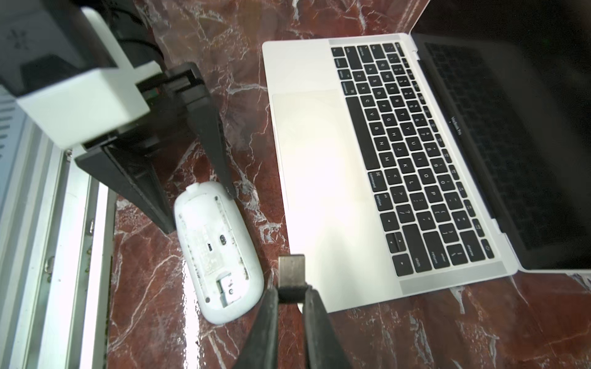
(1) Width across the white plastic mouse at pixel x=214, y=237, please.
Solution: I'd estimate 0.05 meters.
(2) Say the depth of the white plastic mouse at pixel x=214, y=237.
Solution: The depth is 0.17 meters.
